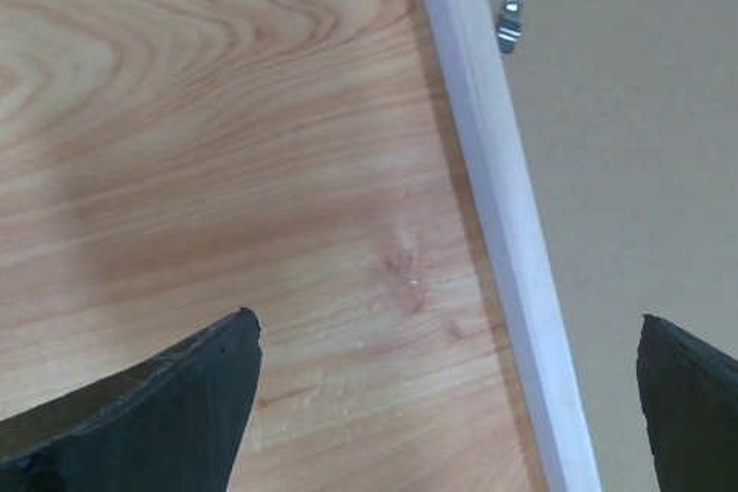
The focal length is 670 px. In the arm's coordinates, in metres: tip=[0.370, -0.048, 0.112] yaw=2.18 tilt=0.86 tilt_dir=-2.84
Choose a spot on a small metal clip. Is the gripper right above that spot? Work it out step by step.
Small metal clip: at (509, 16)
Spot straight below the gripper: (353, 276)
Error right in the image ≈ 0.059 m
Error up in the image ≈ 0.098 m
Image right, in the arm's axes = (cos(yaw), sin(yaw)) = (cos(2.18), sin(2.18)) = (-0.572, 0.820)
Image up, in the arm's axes = (-sin(yaw), cos(yaw)) = (-0.820, -0.572)
Move = error right × image right + error up × image up = 0.059 × (-0.572, 0.820) + 0.098 × (-0.820, -0.572) = (-0.114, -0.008) m
New position = tip + move = (0.370, -0.048) + (-0.114, -0.008) = (0.256, -0.056) m
Length of the move = √((-0.114)² + (-0.008)²) = 0.114 m
Lined up (within 0.02 m)? 0.114 ≥ 0.02, so no
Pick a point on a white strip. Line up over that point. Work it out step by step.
White strip: at (500, 154)
Spot straight below the gripper: (353, 276)
Error right in the image ≈ 0.055 m
Error up in the image ≈ 0.046 m
Image right, in the arm's axes = (cos(yaw), sin(yaw)) = (cos(2.18), sin(2.18)) = (-0.572, 0.820)
Image up, in the arm's axes = (-sin(yaw), cos(yaw)) = (-0.820, -0.572)
Move = error right × image right + error up × image up = 0.055 × (-0.572, 0.820) + 0.046 × (-0.820, -0.572) = (-0.069, 0.019) m
New position = tip + move = (0.370, -0.048) + (-0.069, 0.019) = (0.301, -0.029) m
Length of the move = √((-0.069)² + 0.019²) = 0.072 m
Lined up to begin with (within 0.02 m)? 0.072 ≥ 0.02, so no
